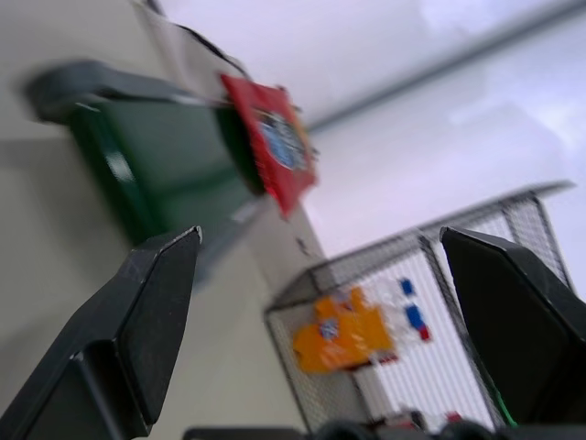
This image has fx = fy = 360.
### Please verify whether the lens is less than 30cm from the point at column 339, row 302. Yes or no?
no

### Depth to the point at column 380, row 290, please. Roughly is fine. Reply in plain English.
Maybe 45cm.

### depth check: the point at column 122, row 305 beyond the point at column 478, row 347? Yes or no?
no

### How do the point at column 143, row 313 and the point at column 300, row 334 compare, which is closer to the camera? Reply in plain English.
That's the point at column 143, row 313.

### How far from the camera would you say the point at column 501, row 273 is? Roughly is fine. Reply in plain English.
8cm or so.

